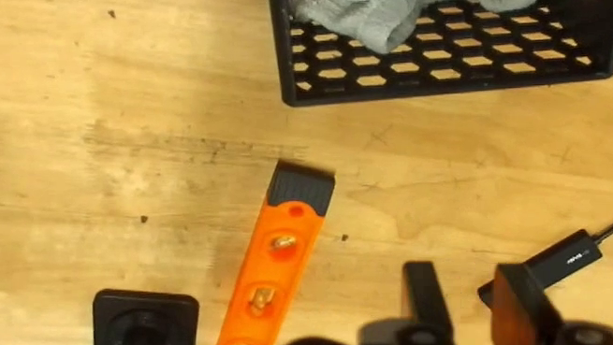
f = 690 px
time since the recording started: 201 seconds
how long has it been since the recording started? it's been 201 seconds.
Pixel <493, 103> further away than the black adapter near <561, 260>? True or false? false
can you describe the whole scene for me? a light wooden surface with some scuffs and dark specks is seen from above. a black basket with a honeycomb-patterned bottom holds some grey fabric, and an orange tool with a black end lies below it. there are also black objects along the bottom edge, some of them blurry, and a slim black device with a cable on the right.
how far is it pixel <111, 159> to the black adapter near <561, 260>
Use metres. 0.33 m
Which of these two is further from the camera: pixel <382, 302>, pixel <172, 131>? pixel <382, 302>
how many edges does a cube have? a cube has 12 edges.
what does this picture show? it's a view from above of a wooden surface with an orange level, a black basket and a few small black items on it.
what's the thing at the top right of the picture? it's a black plastic basket with honeycomb-shaped holes.
